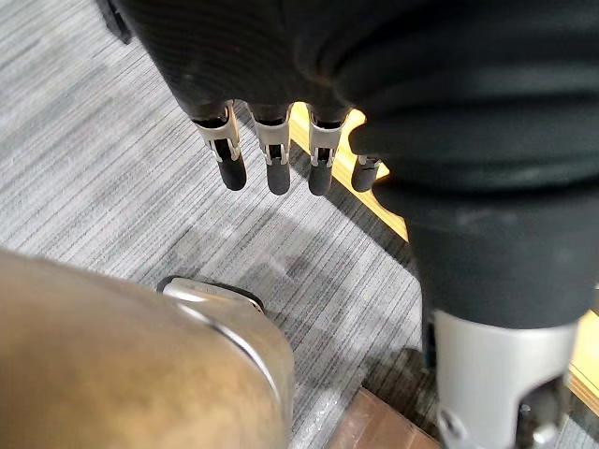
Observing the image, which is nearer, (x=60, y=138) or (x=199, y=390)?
(x=199, y=390)

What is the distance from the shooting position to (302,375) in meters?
0.499

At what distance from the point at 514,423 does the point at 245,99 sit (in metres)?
0.108

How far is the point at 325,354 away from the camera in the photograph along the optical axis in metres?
0.514

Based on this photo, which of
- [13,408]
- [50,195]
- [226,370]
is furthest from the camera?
[50,195]

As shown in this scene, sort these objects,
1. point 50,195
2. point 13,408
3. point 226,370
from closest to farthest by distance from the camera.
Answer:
point 13,408 < point 226,370 < point 50,195

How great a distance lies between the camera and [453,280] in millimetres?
55

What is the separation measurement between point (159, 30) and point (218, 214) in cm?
47.5

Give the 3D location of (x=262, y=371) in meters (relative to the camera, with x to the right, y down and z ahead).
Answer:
(-0.016, 0.049, 0.100)

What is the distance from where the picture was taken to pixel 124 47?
0.549m

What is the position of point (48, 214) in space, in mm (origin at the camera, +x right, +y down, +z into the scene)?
(-440, -33, 476)

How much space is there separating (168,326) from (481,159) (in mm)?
77

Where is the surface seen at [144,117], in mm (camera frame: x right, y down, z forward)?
(-306, -220, 530)

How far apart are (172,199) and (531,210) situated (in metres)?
0.547

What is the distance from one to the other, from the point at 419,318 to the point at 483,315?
1.882 feet

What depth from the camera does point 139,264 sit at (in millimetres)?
484

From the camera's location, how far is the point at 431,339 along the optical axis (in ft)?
0.216

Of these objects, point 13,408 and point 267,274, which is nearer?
point 13,408

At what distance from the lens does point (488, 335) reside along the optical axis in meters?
0.051

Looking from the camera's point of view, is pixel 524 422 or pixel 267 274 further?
pixel 267 274

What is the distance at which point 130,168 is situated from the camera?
0.509 m

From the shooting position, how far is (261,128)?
14.3 centimetres

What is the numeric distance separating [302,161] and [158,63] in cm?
50.0
